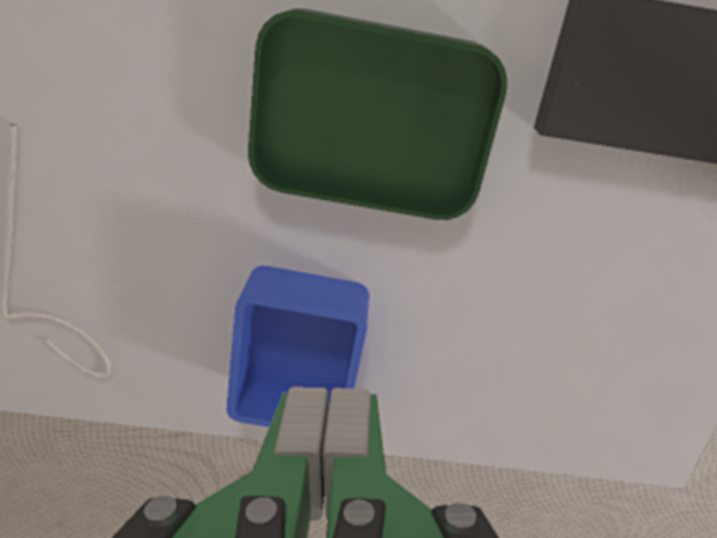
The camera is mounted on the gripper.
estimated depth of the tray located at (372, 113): 36 centimeters
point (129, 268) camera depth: 43 centimeters
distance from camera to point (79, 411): 49 centimeters
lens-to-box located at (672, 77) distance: 33 centimeters
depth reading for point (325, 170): 38 centimeters
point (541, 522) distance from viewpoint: 174 centimeters
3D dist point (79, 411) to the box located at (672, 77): 50 centimeters
